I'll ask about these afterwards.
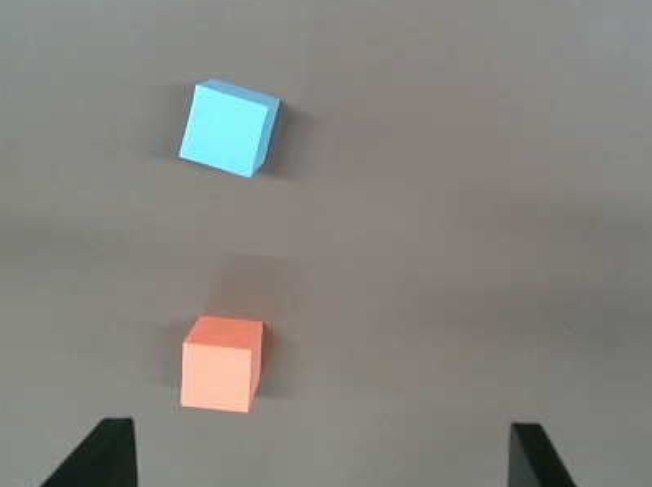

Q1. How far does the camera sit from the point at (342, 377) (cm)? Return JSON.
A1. {"answer_cm": 63.2}

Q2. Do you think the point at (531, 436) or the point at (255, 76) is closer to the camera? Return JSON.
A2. {"answer": "point at (531, 436)"}

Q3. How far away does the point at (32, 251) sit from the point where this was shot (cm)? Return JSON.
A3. {"answer_cm": 60.9}

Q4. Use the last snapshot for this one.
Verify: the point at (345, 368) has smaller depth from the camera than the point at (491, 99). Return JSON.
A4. {"answer": false}

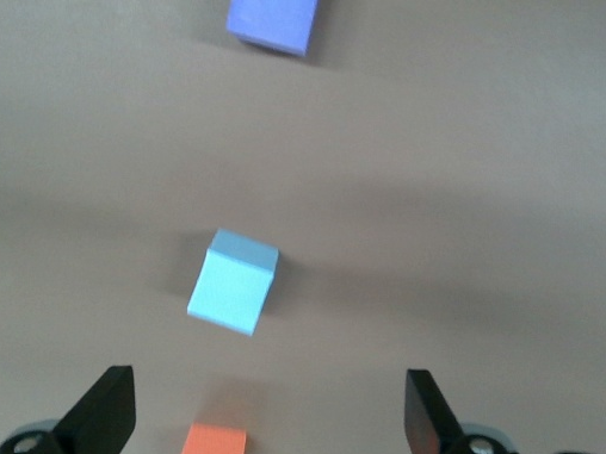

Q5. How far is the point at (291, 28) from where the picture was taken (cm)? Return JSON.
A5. {"answer_cm": 33.0}

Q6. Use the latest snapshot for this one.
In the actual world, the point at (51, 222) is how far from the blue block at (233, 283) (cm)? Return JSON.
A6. {"answer_cm": 19.2}

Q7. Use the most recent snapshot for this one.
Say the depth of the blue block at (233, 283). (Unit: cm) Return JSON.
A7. {"answer_cm": 38.7}

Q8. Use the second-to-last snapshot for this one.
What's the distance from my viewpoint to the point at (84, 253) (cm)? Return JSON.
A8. {"answer_cm": 60.7}

